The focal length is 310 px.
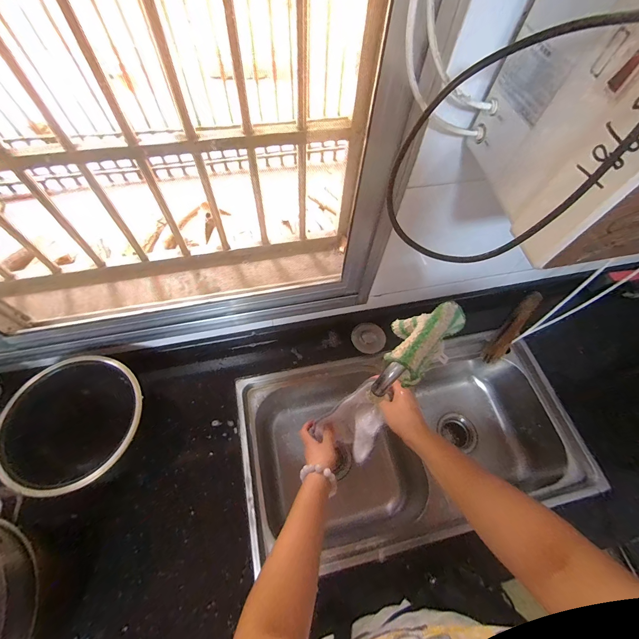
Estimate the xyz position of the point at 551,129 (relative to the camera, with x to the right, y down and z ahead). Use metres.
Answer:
(0.213, -0.174, 0.287)

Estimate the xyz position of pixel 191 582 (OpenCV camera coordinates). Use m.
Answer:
(-0.227, 0.466, 0.554)

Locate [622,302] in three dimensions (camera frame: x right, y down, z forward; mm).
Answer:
(875, -48, 901)

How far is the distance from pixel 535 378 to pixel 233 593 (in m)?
0.79

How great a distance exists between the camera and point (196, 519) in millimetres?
595

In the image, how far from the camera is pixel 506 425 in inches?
33.31

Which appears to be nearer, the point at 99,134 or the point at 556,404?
the point at 99,134

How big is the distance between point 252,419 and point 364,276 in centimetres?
40.3

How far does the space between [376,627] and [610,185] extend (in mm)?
636

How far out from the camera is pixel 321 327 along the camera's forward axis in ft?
2.51

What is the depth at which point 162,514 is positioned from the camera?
594 mm

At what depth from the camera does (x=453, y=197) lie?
0.51 metres

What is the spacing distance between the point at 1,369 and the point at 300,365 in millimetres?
585

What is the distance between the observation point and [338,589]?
55.2 centimetres

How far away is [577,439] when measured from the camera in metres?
0.70

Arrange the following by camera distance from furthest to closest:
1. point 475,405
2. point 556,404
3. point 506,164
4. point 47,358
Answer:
1. point 475,405
2. point 556,404
3. point 47,358
4. point 506,164

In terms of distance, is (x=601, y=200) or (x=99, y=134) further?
(x=99, y=134)

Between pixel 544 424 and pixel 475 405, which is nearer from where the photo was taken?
pixel 544 424

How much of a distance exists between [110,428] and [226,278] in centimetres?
39.1

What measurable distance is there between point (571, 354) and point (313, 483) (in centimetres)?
98.1

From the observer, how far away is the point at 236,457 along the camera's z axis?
0.64 meters

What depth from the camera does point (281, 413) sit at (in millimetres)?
854

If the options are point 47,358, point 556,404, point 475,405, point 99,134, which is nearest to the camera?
point 99,134
